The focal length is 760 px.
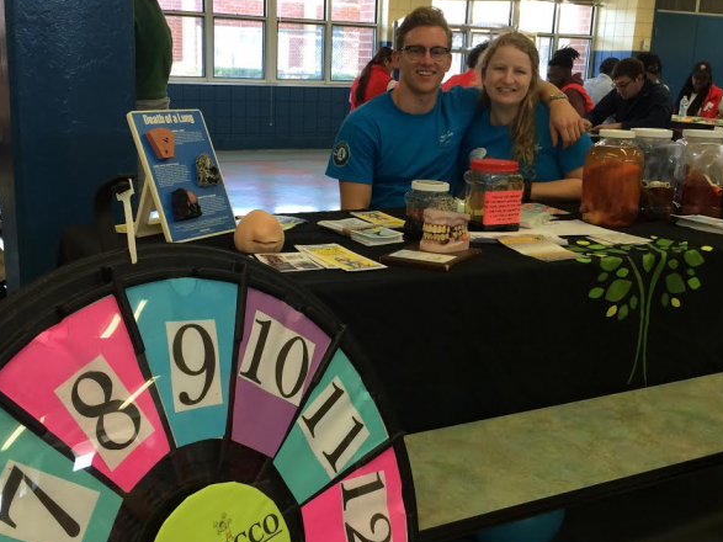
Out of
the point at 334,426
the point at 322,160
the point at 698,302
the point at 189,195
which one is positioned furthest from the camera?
the point at 322,160

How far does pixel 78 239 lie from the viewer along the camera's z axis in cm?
178

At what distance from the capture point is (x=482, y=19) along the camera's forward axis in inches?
499

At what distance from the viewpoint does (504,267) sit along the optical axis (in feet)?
5.49

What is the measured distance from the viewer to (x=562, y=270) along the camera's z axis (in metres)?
1.73

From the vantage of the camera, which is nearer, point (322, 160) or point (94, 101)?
point (94, 101)

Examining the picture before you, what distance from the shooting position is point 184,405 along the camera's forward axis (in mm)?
964

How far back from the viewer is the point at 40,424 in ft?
2.78

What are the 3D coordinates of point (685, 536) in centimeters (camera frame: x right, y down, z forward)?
(91, 75, 217)

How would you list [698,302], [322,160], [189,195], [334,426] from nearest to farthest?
[334,426]
[189,195]
[698,302]
[322,160]

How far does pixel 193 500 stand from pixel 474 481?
2.28 ft

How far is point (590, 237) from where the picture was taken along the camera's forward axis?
200 centimetres

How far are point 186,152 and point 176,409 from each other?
0.86 metres

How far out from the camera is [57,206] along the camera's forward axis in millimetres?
2300

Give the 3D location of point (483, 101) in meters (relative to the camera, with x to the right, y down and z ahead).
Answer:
(0.40, -0.56, 2.53)

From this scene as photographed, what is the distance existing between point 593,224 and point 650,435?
26.8 inches

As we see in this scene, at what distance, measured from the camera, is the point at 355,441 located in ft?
3.74

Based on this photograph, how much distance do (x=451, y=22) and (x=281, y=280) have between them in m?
11.8

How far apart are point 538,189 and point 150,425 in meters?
1.83

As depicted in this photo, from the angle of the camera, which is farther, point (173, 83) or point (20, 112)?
point (173, 83)

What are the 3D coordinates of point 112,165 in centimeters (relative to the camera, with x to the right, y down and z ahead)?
(-76, -32, 233)

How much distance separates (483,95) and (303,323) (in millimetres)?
1639

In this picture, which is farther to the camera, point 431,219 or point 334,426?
point 431,219
